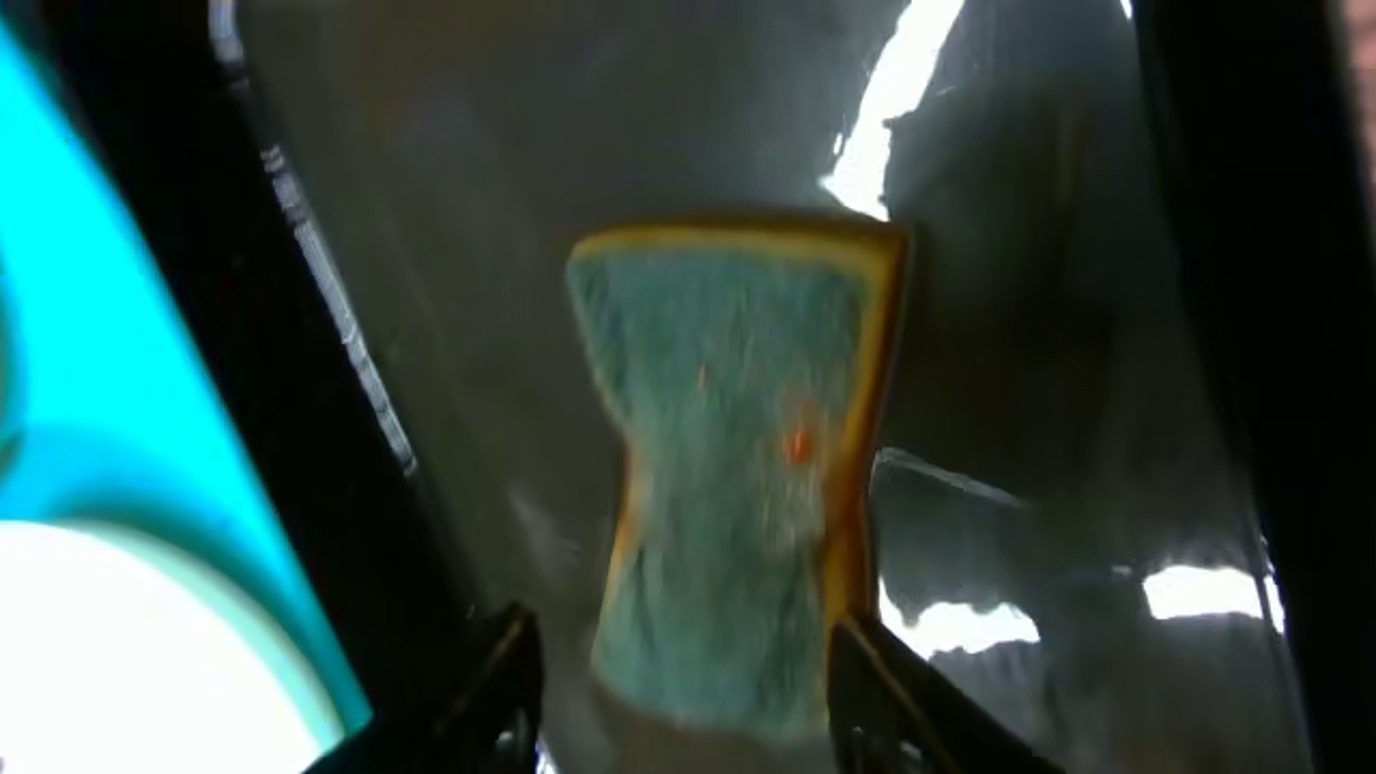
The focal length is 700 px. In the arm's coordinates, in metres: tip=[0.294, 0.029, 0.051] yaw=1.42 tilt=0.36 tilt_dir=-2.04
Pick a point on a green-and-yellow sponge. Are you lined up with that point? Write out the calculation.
Green-and-yellow sponge: at (729, 431)
Where the gripper would land: (745, 522)
Gap right in the picture ≈ -0.004 m
Gap up in the picture ≈ 0.018 m
Picture right, in the arm's axes = (cos(yaw), sin(yaw)) = (cos(1.42), sin(1.42)) = (0.150, 0.989)
Picture up, in the arm's axes = (-sin(yaw), cos(yaw)) = (-0.989, 0.150)
Move = gap right · picture right + gap up · picture up = -0.004 · (0.150, 0.989) + 0.018 · (-0.989, 0.150) = (-0.018, -0.001) m
Target = tip + move = (0.294, 0.029) + (-0.018, -0.001) = (0.276, 0.028) m
Length of the move = √((-0.018)² + (-0.001)²) = 0.018 m
Lined up (within 0.02 m)? 0.018 < 0.02, so yes
